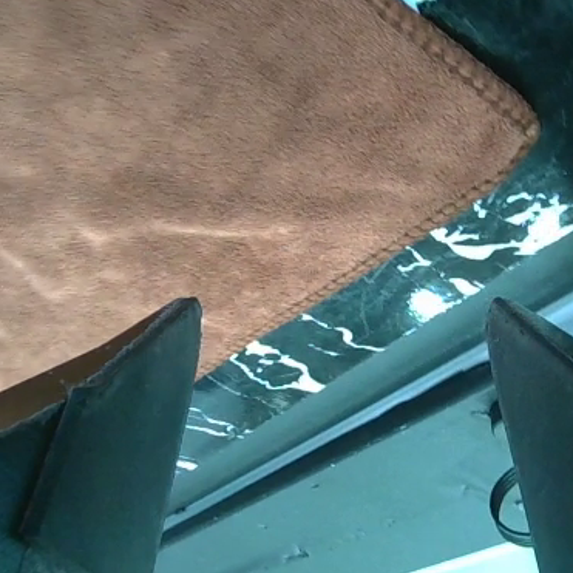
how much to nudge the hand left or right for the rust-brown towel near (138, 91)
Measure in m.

left by 0.054

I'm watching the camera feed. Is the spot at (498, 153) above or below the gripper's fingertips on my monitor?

above

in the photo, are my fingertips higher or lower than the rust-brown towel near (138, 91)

lower

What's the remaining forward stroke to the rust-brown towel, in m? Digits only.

0.051

